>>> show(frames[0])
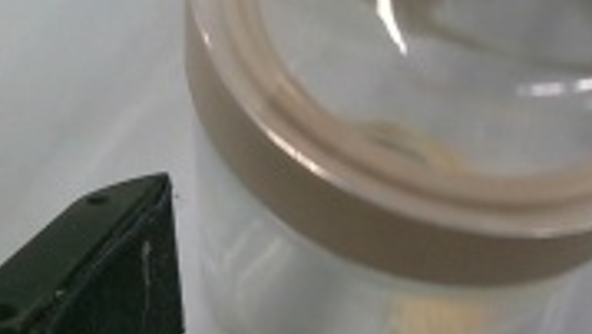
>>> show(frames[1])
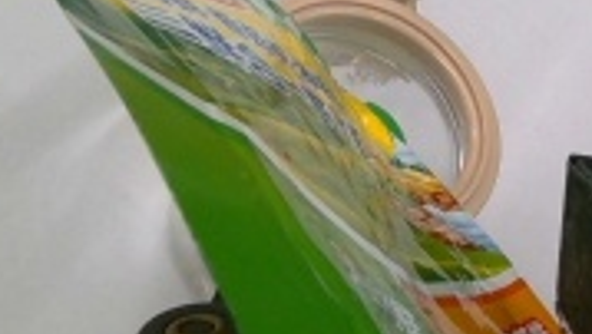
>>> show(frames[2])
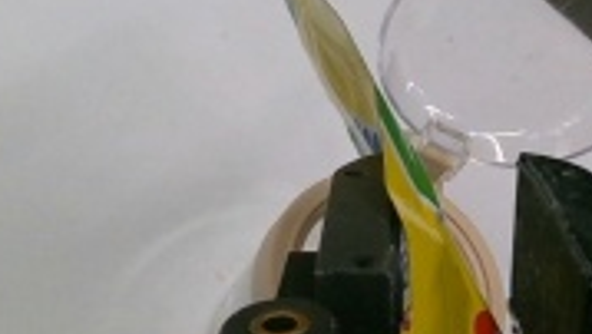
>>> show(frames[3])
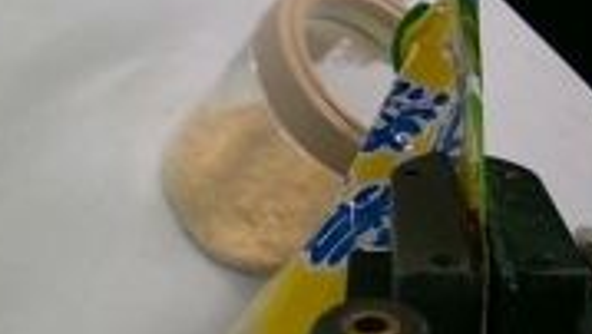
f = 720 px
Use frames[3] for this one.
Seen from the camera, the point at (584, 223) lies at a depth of 43.0 centimetres.
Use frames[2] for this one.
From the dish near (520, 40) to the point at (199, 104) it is 17.0 centimetres.
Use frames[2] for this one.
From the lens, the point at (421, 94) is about 22.1 centimetres away.
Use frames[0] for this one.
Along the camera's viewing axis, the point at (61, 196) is 18.5 centimetres out.
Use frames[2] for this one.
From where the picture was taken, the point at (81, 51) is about 33.2 centimetres away.
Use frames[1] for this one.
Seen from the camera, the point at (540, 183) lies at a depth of 31.8 centimetres.
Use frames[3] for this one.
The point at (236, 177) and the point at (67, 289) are 6.8 centimetres apart.
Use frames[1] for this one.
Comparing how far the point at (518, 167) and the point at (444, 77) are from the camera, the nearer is the point at (444, 77).
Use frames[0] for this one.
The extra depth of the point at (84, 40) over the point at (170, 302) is 11.1 centimetres.
